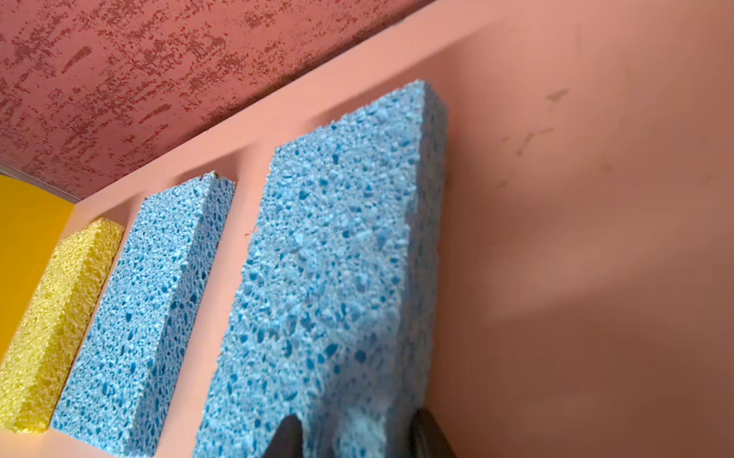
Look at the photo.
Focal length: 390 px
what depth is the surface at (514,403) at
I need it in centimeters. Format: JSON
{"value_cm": 9.4}
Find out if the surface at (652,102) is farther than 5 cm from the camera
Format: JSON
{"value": true}
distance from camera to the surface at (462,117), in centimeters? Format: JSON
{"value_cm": 13.7}
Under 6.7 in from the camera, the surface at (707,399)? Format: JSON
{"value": true}
